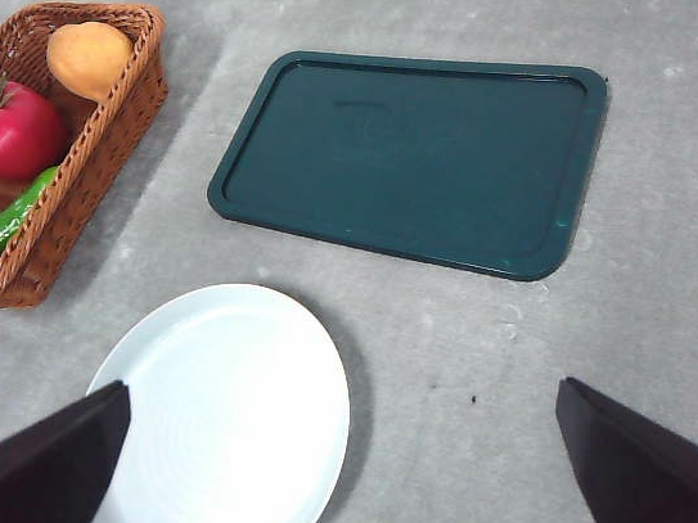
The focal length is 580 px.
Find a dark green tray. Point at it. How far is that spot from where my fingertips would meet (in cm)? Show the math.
Where the fingertips would meet: at (347, 398), depth: about 12.3 cm
Dark green tray: at (445, 163), depth: about 40.0 cm
Forward = object depth - fingertip depth = 40.0 - 12.3 = 27.7 cm
Right of the fingertips: about 6.9 cm
Down from the fingertips: about -9.6 cm
Distance = sqrt(forward^2 + right^2 + down^2) = sqrt(27.7^2 + 6.9^2 + (-9.6)^2) = 30.1 cm
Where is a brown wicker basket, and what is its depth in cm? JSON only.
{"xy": [108, 129], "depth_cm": 46.1}
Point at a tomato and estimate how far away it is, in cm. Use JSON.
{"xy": [14, 132], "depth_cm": 47.0}
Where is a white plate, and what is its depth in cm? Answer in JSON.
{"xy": [225, 476], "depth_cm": 34.6}
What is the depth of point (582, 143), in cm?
37.3
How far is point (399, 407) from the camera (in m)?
0.338
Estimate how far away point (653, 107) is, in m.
0.378
